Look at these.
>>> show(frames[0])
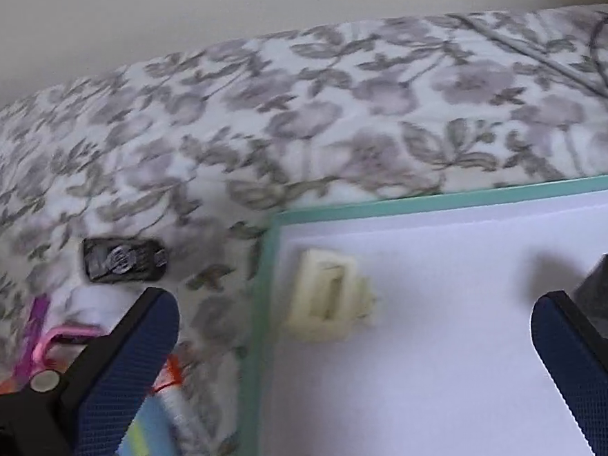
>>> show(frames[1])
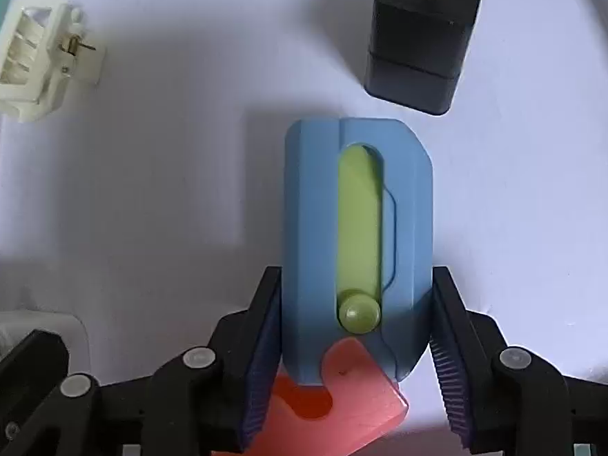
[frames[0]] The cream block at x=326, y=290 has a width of 2 in.
